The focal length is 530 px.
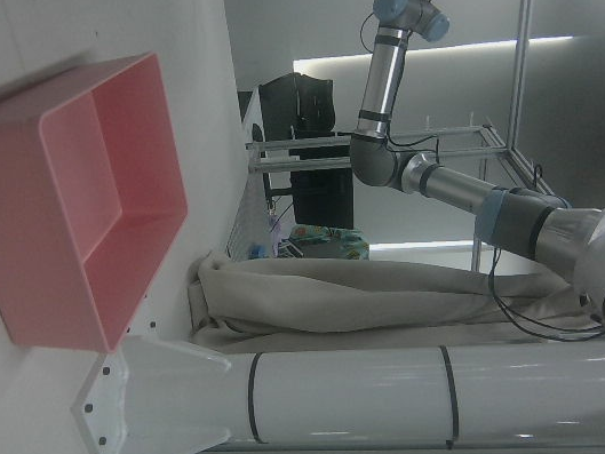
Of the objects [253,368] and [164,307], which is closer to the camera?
[253,368]

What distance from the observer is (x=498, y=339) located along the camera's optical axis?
1.093 metres

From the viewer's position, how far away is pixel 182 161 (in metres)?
1.101

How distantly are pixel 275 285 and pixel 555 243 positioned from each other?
1.764ft

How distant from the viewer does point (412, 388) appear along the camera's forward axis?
69.1 cm

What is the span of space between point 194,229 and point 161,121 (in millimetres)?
485

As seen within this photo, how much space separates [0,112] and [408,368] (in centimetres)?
55.8

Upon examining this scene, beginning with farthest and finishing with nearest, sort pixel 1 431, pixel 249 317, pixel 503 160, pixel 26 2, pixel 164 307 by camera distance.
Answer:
pixel 503 160 > pixel 249 317 > pixel 164 307 > pixel 26 2 > pixel 1 431

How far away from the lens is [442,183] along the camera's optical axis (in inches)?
52.95

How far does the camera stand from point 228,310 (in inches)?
42.71

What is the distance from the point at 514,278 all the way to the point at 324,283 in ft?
1.363

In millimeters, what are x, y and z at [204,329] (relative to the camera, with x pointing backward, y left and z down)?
(-1096, 205, 214)

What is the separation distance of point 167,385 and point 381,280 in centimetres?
57.7

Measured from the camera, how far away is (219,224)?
1406mm

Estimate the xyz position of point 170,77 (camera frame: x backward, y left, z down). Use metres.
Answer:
(-1.057, 0.268, -0.305)

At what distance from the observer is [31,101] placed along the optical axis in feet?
1.547

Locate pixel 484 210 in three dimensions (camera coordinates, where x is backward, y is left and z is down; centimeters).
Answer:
(-110.3, -37.5, -3.3)

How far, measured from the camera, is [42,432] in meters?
0.559

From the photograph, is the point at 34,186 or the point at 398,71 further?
the point at 398,71

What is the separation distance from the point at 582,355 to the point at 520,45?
1.184 meters

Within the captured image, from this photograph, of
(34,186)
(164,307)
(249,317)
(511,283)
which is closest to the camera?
(34,186)

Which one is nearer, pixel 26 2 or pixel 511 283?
pixel 26 2

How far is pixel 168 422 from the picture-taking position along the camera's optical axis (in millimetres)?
715
